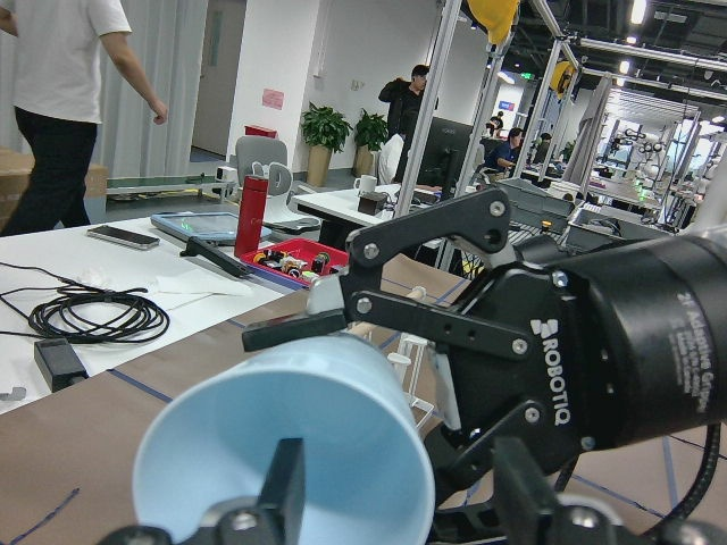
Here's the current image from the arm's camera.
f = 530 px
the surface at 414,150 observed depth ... 1.30 meters
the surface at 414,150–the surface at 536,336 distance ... 1.15 meters
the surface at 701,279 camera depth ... 0.18 meters
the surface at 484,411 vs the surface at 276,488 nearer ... the surface at 276,488
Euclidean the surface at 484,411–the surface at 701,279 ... 0.09 meters
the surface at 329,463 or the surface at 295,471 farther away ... the surface at 329,463
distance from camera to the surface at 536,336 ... 0.19 meters
